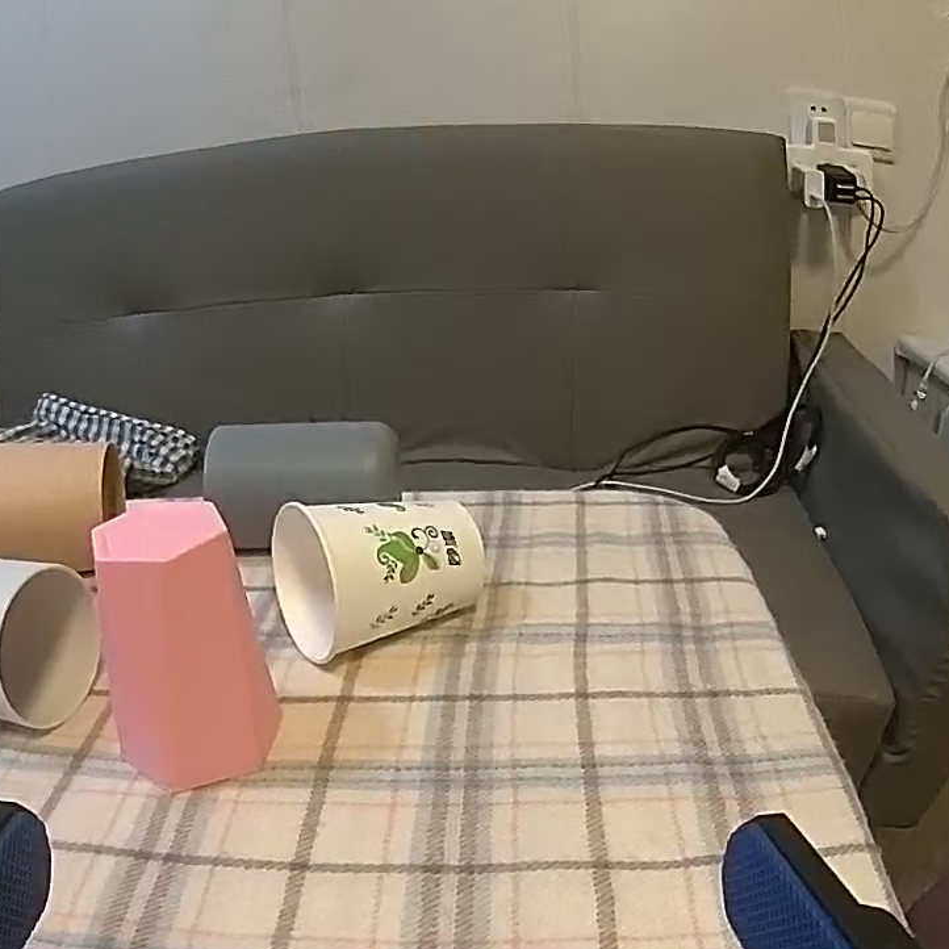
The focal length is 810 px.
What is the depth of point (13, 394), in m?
1.157
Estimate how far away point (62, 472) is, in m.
0.417
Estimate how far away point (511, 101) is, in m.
0.966
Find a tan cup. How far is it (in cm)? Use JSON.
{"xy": [21, 498], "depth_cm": 40.9}
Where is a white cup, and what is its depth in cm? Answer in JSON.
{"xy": [358, 569], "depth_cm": 33.5}
